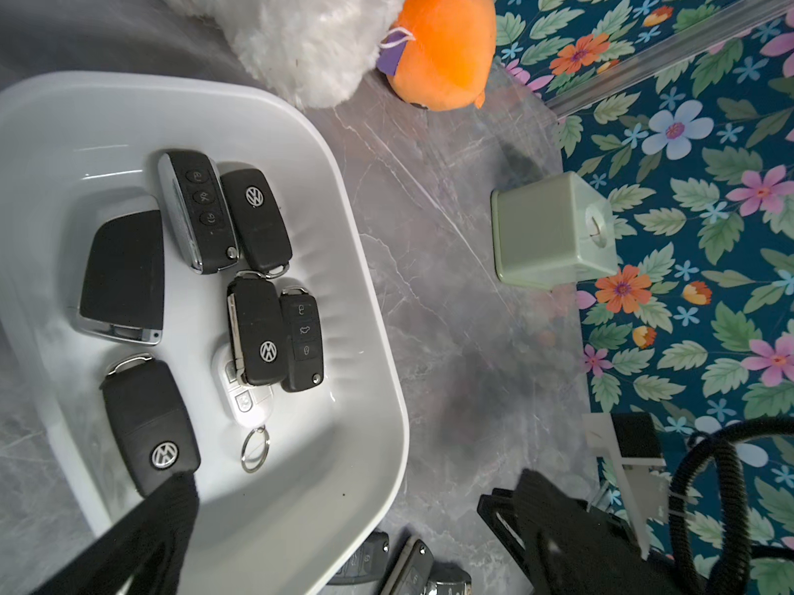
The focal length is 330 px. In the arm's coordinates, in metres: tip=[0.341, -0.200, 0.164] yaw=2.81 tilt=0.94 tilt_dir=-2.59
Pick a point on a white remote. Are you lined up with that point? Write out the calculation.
White remote: at (247, 399)
Where the gripper would land if lowered vertically: (206, 426)
Error right in the picture ~ 0.019 m
Error up in the picture ~ 0.015 m
Picture right, in the arm's axes = (cos(yaw), sin(yaw)) = (cos(2.81), sin(2.81)) = (-0.946, 0.326)
Picture up, in the arm's axes = (-sin(yaw), cos(yaw)) = (-0.326, -0.946)
Move = error right * picture right + error up * picture up = 0.019 * (-0.946, 0.326) + 0.015 * (-0.326, -0.946) = (-0.023, -0.008) m
Goal = tip + move = (0.341, -0.200) + (-0.023, -0.008) = (0.318, -0.208) m
Distance to move = sqrt((-0.023)**2 + (-0.008)**2) = 0.024 m
Lined up (within 0.02 m)? 0.024 >= 0.02, so no
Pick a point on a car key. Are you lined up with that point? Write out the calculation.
Car key: at (254, 209)
Where the gripper would land if lowered vertically: (206, 426)
Error right in the picture ~ 0.011 m
Error up in the picture ~ 0.130 m
Picture right, in the arm's axes = (cos(yaw), sin(yaw)) = (cos(2.81), sin(2.81)) = (-0.946, 0.326)
Picture up, in the arm's axes = (-sin(yaw), cos(yaw)) = (-0.326, -0.946)
Move = error right * picture right + error up * picture up = 0.011 * (-0.946, 0.326) + 0.130 * (-0.326, -0.946) = (-0.053, -0.119) m
Goal = tip + move = (0.341, -0.200) + (-0.053, -0.119) = (0.288, -0.319) m
Distance to move = sqrt((-0.053)**2 + (-0.119)**2) = 0.130 m
Lined up (within 0.02 m)? 0.130 >= 0.02, so no
